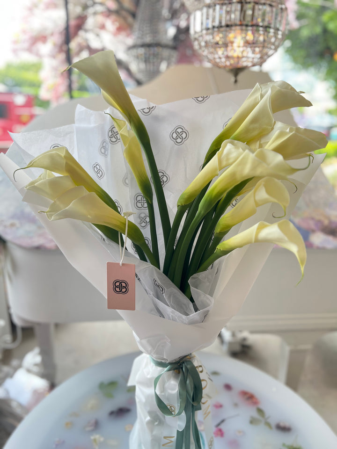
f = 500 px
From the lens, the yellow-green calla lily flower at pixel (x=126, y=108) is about 797 mm away.
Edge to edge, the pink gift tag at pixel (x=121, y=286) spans 44 mm.
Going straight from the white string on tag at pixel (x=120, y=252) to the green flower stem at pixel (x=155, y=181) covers 131 mm.
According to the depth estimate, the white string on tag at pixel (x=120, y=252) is 812 mm from the camera.
